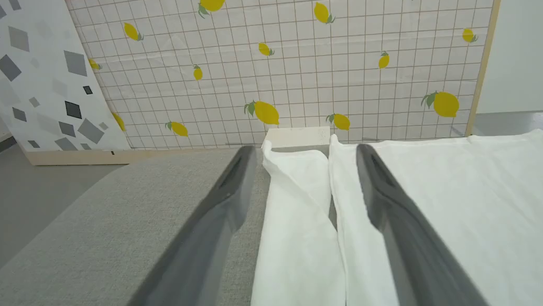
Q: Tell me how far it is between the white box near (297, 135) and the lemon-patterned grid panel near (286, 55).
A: Best guess: 26.0 cm.
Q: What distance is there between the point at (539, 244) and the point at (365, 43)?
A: Somewhere around 67.1 cm.
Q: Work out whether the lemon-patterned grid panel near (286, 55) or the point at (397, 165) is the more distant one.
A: Farther: the lemon-patterned grid panel near (286, 55)
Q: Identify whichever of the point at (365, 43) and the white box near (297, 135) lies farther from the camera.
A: The white box near (297, 135), by depth.
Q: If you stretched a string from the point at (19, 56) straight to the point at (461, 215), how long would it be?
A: It's about 132.2 cm.
